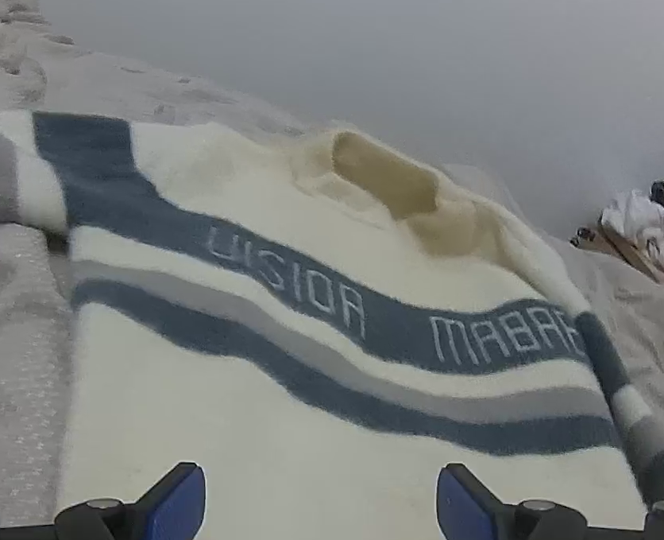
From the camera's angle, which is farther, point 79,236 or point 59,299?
point 79,236

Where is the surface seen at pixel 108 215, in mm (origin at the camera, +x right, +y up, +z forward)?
(-149, 39, 377)

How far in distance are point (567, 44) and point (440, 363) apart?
1.041m

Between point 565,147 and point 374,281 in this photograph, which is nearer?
point 374,281

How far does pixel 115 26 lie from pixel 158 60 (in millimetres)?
138

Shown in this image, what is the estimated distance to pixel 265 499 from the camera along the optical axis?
24.2 centimetres

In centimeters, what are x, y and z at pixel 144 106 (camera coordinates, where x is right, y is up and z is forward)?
(-21.7, 19.5, 65.6)

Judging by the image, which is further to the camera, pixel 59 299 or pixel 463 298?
pixel 463 298

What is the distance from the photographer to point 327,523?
0.249m

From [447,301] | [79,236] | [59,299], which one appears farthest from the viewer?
[447,301]

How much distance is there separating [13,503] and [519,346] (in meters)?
0.393

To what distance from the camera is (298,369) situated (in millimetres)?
331

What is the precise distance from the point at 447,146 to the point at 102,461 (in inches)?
47.69

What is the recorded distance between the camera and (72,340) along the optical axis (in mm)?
266

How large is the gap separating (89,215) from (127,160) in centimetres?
11.5

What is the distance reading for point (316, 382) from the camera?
1.095ft

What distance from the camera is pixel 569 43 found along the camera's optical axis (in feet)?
3.889

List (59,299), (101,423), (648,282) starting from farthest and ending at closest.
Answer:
(648,282) > (59,299) > (101,423)

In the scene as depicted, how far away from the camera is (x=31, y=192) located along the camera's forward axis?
35.5 cm

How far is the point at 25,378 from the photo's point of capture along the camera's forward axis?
240mm

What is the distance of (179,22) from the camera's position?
123.0 cm

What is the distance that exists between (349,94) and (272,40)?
0.210m

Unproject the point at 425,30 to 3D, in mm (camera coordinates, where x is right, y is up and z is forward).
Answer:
(201, 525, 1209)
